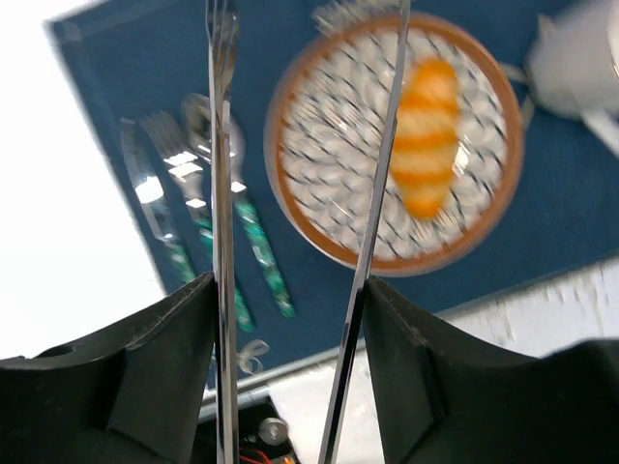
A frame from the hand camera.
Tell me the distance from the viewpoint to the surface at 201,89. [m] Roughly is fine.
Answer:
0.33 m
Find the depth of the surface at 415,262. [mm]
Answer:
328 mm
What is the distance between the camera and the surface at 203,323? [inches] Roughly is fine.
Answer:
5 in
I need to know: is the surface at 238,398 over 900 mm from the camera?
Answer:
no
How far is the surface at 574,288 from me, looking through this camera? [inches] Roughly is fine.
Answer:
14 in
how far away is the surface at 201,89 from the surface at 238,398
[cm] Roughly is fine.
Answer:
30 cm
